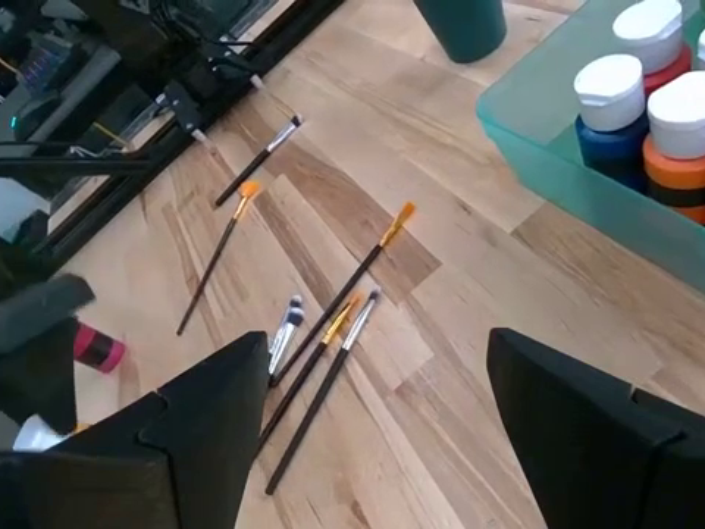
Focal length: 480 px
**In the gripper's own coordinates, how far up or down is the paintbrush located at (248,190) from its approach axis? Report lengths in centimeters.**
Down: 5 cm

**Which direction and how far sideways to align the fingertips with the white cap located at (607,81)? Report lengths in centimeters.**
Right: 10 cm

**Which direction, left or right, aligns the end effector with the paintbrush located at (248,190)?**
Left

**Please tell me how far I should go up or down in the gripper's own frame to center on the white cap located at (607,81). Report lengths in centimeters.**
Up: 6 cm

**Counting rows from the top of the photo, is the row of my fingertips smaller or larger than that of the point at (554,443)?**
Smaller

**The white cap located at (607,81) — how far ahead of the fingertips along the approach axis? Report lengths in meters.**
0.12 m

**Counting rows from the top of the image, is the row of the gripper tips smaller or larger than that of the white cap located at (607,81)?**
Larger

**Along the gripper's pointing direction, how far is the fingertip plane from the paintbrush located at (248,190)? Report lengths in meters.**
0.41 m

